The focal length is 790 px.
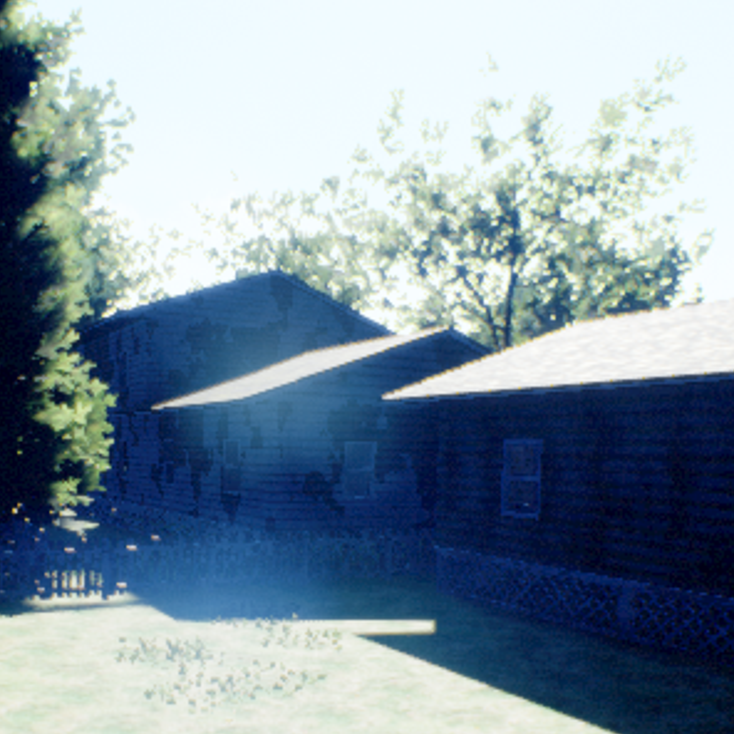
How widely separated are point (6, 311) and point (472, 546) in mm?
11830

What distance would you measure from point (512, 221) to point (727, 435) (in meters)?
35.2

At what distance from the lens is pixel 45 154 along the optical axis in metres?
19.4

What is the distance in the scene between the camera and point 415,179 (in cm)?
4778

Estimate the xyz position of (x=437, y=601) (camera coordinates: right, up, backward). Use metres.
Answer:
(1.51, -5.22, -17.40)

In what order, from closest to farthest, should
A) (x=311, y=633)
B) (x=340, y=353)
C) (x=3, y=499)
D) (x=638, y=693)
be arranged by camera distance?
(x=638, y=693), (x=311, y=633), (x=3, y=499), (x=340, y=353)

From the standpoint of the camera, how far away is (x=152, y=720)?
868 centimetres

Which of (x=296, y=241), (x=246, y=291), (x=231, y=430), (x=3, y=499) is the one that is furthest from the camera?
(x=296, y=241)

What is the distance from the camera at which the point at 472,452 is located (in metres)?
18.0

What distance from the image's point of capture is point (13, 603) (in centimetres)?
1487

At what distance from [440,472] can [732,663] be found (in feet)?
24.5

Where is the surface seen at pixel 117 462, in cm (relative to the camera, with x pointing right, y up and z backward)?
(-1016, -386, -3089)

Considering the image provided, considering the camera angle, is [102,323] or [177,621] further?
[102,323]

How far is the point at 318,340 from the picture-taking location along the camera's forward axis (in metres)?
33.0

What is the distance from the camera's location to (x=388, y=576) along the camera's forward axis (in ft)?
66.1

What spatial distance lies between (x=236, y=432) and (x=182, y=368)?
324 inches

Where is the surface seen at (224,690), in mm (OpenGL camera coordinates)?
(-1912, -4347, -9984)

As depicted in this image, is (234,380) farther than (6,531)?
Yes

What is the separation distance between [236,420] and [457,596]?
8.00m

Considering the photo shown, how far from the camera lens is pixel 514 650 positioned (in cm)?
1319

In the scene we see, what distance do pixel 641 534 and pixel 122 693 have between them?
368 inches

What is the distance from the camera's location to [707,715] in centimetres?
1032

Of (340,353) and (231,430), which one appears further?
(340,353)
